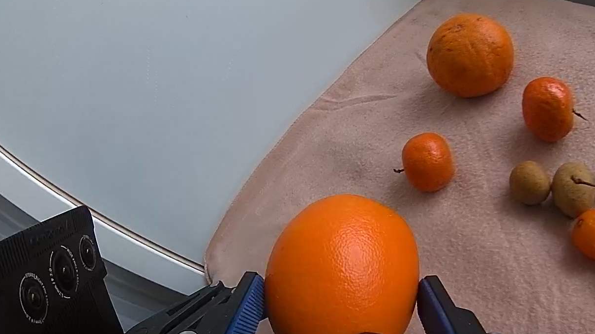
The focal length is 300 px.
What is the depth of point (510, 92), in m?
0.196
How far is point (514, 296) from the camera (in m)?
0.132
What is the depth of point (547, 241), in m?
0.135
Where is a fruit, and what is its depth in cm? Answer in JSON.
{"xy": [342, 267], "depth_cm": 9.9}
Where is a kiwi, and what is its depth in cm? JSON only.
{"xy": [574, 199], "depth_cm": 12.1}
